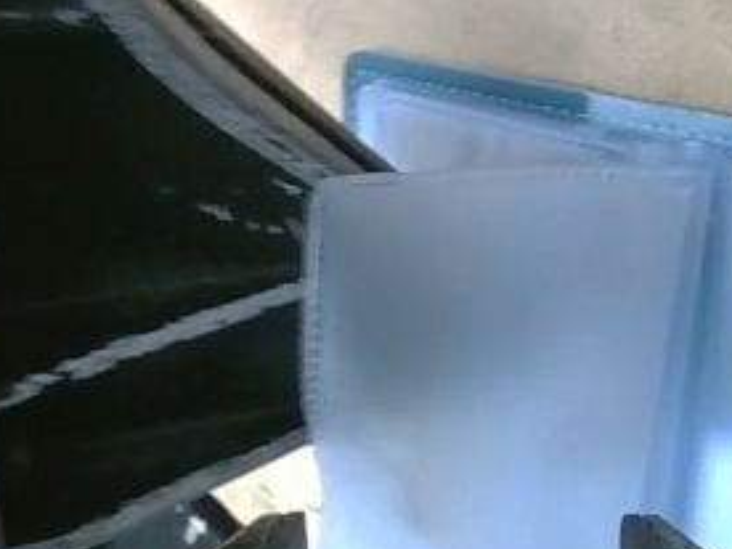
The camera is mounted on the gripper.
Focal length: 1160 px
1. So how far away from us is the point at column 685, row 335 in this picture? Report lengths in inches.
6.4 inches.
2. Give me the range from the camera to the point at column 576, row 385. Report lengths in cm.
16.0 centimeters.
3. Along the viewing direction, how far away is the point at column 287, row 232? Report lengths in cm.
14.1 centimeters.
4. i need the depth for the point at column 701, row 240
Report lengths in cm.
16.0 centimeters.
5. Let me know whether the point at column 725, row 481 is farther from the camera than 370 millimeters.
No.
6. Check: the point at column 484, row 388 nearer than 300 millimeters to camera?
Yes.
